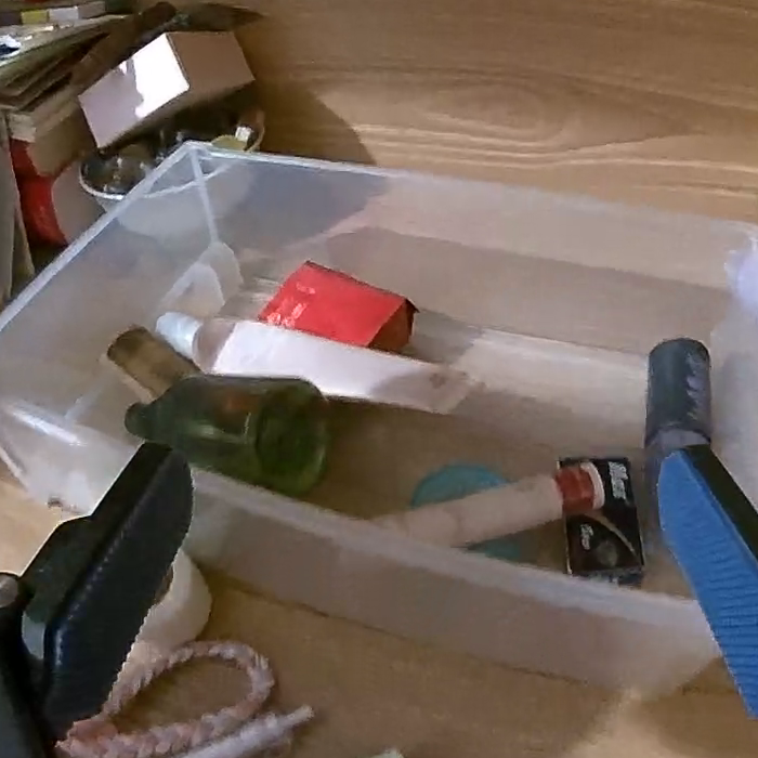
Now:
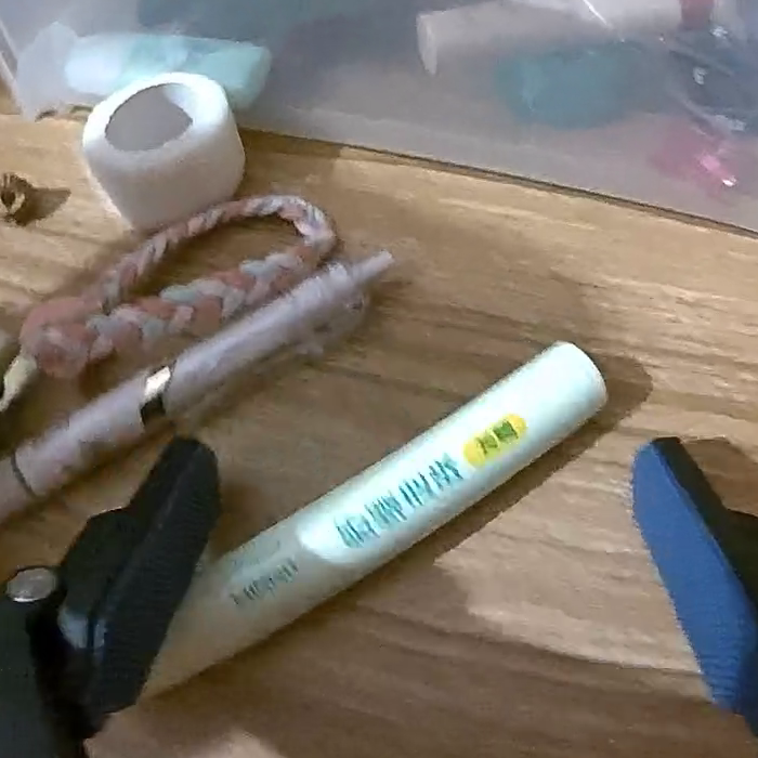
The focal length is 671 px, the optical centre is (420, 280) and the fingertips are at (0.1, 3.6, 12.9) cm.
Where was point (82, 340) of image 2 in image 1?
[96, 751]
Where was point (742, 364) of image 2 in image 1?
out of view
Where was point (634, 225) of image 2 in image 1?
[503, 682]
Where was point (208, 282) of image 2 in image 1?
[180, 726]
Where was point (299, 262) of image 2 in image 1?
[244, 713]
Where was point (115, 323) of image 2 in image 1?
[118, 745]
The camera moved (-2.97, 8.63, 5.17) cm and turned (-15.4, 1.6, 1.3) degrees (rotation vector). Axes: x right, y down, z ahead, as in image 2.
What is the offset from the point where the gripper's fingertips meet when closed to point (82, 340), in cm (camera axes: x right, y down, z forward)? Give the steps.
Same point in image 1: (96, 751)
Lens distortion: too large to triangulate
Depth by eye ≈ 12.2 cm
Right of the camera ≈ -6.8 cm
Down from the camera ≈ 1.2 cm
From the fingertips = (right, down, depth) - fingertips = (-6.8, 1.2, 12.2) - (0.1, 3.6, 12.9) = (-6.9, -2.4, -0.7) cm
Would the fingertips close on that exact spot? no
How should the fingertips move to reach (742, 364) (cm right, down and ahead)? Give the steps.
Same point in image 1: out of view, so can't triangulate
Depth by eye ≈ 13.4 cm
Right of the camera ≈ 7.0 cm
Down from the camera ≈ 1.8 cm
From the fingertips = (right, down, depth) - fingertips = (7.0, 1.8, 13.4) - (0.1, 3.6, 12.9) = (6.9, -1.8, 0.5) cm
Would the fingertips close on that exact spot? no
